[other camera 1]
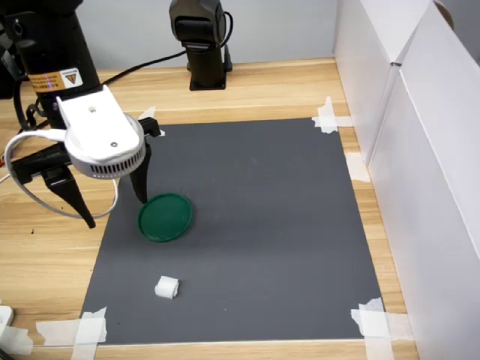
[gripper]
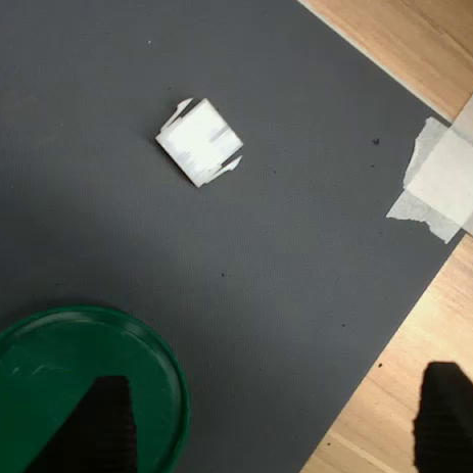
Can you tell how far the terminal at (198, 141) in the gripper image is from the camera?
Roughly 24 centimeters.

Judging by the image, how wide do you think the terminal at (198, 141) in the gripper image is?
I'd say 3 centimeters.

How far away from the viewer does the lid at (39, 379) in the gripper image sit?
Close to 25 centimeters.

